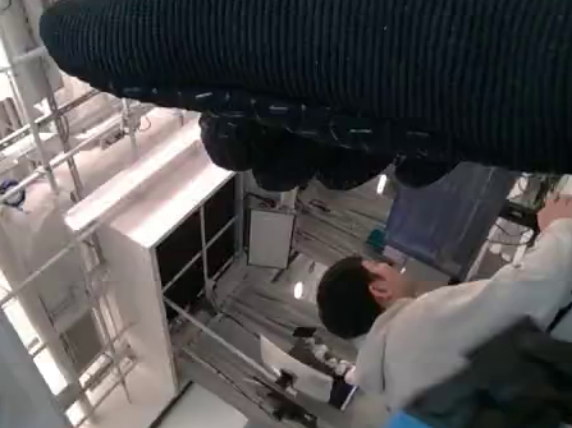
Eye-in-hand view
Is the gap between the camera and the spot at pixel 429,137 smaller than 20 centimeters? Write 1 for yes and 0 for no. 1
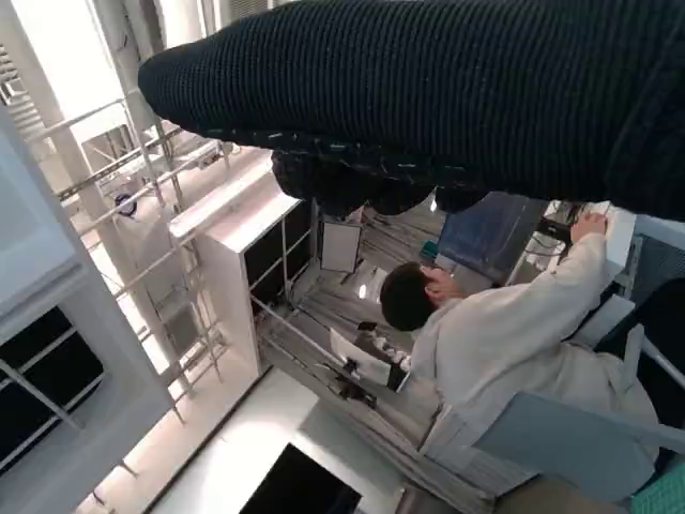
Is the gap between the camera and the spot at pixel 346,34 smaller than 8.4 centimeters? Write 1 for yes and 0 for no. 1
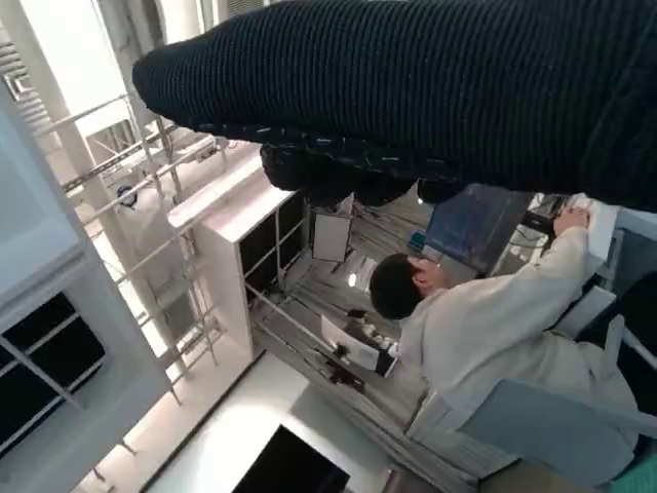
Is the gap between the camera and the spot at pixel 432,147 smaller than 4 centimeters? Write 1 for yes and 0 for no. 0
